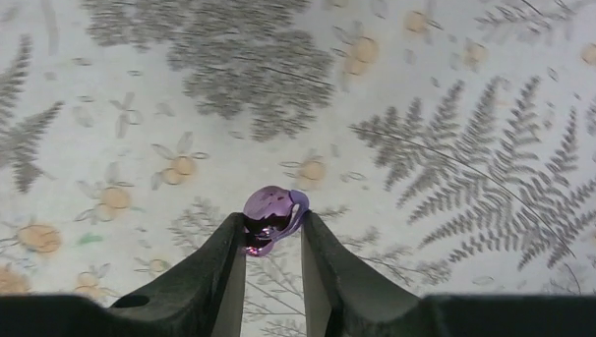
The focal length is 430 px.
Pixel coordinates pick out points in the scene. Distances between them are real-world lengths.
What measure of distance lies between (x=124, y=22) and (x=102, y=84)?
0.092ft

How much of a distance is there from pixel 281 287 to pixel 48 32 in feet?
0.540

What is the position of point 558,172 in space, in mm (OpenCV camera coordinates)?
(136, 2, 228)

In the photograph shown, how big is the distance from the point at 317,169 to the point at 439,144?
0.199 ft

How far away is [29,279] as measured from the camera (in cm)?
20.7

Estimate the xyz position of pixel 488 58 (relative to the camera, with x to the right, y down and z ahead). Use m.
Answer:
(0.086, -0.050, 0.196)

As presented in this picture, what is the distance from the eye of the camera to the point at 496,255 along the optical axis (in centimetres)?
24.6

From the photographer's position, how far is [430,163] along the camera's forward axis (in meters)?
0.214

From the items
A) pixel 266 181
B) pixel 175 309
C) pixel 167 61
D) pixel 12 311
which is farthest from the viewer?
pixel 266 181

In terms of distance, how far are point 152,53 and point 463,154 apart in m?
0.153

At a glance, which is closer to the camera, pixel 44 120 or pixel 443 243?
pixel 44 120

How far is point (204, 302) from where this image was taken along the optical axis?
0.073m

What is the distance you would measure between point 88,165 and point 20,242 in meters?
0.055

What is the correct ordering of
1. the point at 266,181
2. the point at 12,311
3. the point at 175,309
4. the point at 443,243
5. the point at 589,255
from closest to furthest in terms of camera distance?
the point at 12,311 → the point at 175,309 → the point at 266,181 → the point at 443,243 → the point at 589,255

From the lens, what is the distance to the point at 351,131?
0.657 feet

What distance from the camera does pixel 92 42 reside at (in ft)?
0.547

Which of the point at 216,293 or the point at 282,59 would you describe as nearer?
the point at 216,293

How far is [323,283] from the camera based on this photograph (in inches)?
3.39

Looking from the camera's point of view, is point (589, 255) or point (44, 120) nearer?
point (44, 120)

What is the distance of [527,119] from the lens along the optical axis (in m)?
0.212

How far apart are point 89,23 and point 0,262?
128 millimetres

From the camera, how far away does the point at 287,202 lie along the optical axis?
0.478 ft

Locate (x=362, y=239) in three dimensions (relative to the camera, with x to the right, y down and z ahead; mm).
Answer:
(34, 38, 227)
